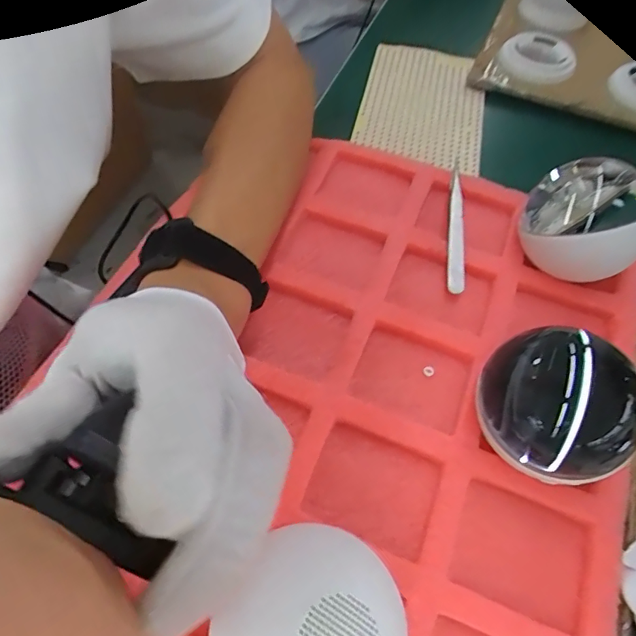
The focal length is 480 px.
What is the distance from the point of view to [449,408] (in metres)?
0.29

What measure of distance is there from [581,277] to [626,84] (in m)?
0.30

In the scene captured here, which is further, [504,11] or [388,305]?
[504,11]

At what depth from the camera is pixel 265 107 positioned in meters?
0.33

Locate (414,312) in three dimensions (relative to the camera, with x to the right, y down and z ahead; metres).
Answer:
(0.062, -0.003, 0.308)

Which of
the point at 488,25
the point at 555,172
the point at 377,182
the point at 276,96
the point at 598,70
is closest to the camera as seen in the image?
the point at 555,172

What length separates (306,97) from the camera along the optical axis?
380 millimetres

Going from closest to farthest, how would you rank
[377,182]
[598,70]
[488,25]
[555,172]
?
[555,172], [377,182], [598,70], [488,25]

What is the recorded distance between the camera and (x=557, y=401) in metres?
0.24

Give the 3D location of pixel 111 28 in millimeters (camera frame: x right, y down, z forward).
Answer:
(-125, -176, 292)

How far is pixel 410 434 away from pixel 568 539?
93 millimetres

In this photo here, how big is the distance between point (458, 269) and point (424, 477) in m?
0.14

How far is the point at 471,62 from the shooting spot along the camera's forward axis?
1.647 ft

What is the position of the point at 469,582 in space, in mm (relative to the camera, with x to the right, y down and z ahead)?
(72, 126, 231)

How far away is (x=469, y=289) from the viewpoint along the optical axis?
33.5 centimetres

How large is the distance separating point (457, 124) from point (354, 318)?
263 millimetres

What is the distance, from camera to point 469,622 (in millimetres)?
227

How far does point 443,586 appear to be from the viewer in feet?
0.76

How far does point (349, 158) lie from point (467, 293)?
150 mm

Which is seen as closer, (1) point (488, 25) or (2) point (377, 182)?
(2) point (377, 182)

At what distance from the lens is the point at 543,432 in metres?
0.24

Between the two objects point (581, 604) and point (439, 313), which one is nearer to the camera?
point (581, 604)

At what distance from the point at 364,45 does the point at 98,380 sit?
1.644ft
